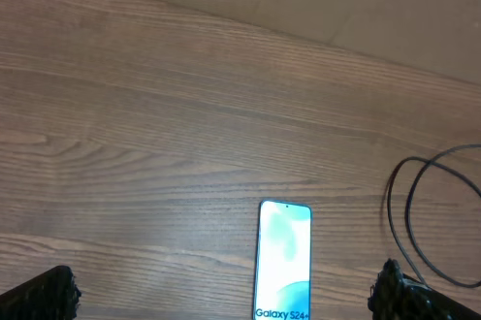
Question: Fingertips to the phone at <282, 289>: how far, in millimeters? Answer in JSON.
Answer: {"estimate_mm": 339}

